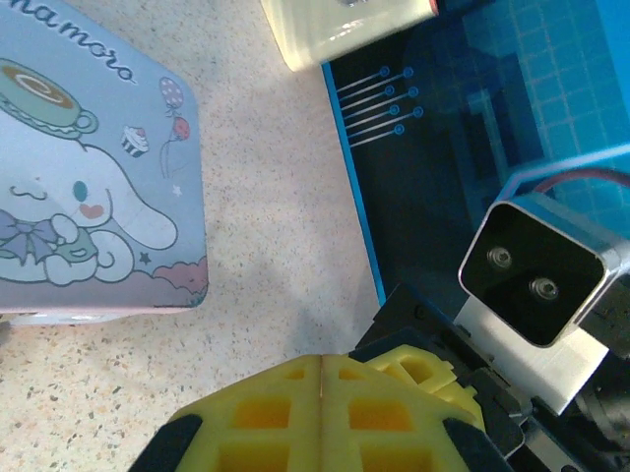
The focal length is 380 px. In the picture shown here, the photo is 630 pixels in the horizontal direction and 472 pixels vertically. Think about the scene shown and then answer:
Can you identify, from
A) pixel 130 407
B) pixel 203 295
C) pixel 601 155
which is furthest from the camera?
pixel 601 155

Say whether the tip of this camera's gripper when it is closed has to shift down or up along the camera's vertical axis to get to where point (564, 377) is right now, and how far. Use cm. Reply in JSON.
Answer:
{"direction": "down", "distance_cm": 1.9}

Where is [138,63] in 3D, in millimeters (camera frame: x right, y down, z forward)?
(-87, -85, 187)

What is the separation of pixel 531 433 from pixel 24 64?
229mm

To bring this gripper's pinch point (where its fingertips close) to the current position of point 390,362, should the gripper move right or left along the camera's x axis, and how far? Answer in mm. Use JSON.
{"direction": "right", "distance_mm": 25}

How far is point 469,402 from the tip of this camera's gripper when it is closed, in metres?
0.064

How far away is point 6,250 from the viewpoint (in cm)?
11.9

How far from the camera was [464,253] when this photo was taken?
0.646 metres

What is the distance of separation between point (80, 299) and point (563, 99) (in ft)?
2.209

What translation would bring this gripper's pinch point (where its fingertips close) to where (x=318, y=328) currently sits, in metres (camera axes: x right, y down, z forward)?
(0.003, 0.073, 0.348)

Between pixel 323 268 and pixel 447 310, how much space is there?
292 mm

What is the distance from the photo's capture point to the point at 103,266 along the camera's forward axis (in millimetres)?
147

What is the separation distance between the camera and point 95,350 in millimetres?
211

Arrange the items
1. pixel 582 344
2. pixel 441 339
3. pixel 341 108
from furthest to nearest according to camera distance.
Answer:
pixel 341 108 → pixel 441 339 → pixel 582 344

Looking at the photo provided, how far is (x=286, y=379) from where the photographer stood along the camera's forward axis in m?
0.077

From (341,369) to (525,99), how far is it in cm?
65.4

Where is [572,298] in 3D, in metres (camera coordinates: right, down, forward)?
(0.084, 0.020, 0.123)

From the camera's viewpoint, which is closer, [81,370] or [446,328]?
[446,328]

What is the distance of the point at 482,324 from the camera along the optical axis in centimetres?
16.4

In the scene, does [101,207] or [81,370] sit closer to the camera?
[101,207]

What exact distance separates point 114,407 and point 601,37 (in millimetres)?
731

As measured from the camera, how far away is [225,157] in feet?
1.177

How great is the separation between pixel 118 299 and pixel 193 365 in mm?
137

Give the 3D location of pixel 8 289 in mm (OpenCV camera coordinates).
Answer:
(-95, 17, 117)

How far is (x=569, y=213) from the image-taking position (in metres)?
0.132

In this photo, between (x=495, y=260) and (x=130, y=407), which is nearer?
(x=495, y=260)

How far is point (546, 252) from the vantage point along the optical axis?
0.127 m
